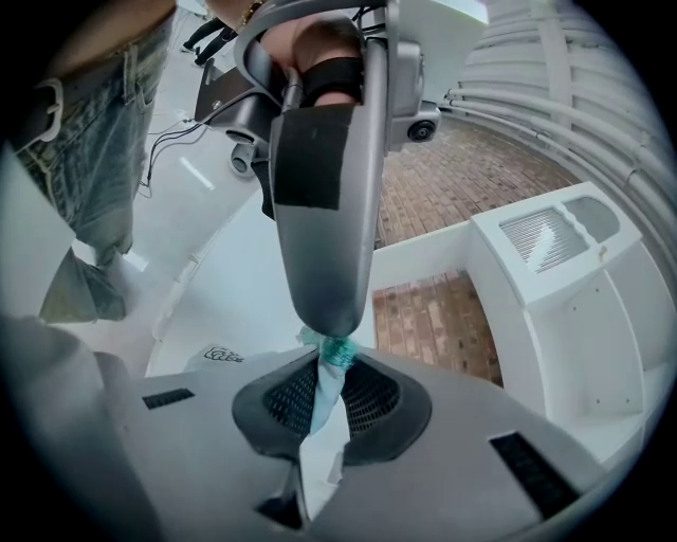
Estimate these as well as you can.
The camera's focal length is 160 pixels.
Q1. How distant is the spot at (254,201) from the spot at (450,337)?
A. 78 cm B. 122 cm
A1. A

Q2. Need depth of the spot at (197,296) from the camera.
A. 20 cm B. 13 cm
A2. A

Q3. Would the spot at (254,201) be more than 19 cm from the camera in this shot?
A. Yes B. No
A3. A

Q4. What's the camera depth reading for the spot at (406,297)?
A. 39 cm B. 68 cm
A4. B

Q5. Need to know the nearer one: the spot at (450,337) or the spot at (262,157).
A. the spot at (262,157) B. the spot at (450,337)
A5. A

